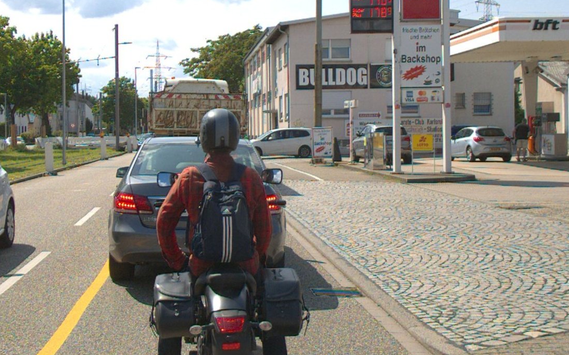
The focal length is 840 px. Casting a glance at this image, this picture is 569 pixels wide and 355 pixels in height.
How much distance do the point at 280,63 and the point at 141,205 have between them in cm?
4855

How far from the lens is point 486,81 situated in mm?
61218

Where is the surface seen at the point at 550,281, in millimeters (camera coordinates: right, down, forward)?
(2606, 973, 8579)

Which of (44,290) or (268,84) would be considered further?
(268,84)

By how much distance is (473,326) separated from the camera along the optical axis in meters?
7.01

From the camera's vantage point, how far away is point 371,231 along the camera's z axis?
42.3 ft

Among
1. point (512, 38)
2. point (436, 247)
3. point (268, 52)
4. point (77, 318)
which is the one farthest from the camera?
point (268, 52)

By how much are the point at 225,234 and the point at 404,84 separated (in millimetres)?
22064

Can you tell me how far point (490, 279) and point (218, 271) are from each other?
14.7 feet

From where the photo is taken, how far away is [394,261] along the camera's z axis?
10.1 meters

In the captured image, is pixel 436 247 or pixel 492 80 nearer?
pixel 436 247

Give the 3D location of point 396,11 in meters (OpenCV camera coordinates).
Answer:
(3.40, -4.85, 25.81)

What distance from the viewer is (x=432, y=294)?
8.06 meters

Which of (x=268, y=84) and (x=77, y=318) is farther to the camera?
(x=268, y=84)

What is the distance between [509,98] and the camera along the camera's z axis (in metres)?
61.5

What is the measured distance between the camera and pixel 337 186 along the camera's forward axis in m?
22.6

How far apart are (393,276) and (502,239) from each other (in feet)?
9.59

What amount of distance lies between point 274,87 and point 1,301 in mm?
52347

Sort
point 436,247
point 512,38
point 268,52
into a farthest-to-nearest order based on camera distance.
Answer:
point 268,52 > point 512,38 > point 436,247

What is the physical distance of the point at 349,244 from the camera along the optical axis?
11524mm

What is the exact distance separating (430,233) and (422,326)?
5.53m

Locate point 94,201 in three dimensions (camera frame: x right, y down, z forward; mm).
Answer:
(-4122, 510, 18033)

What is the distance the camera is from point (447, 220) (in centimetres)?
1405
